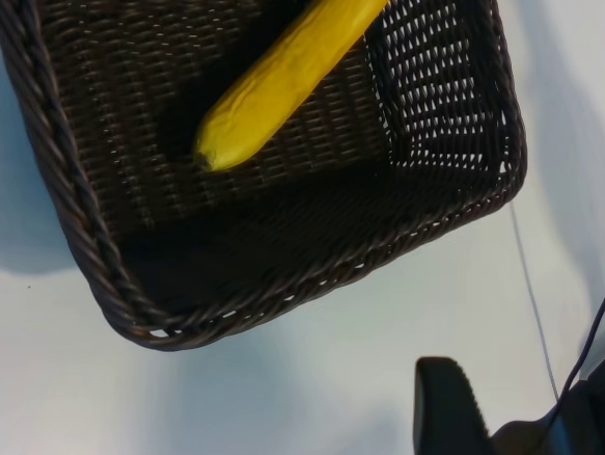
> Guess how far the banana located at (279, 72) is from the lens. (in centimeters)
Roughly 31.7 centimeters.
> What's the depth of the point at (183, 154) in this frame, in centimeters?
Roughly 32.5 centimeters.
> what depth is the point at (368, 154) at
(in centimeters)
Roughly 40.8 centimeters.
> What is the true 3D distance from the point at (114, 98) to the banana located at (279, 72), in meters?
Roughly 0.095 meters.
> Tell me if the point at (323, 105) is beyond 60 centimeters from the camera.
No.
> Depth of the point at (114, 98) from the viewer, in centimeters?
Roughly 30.0 centimeters.
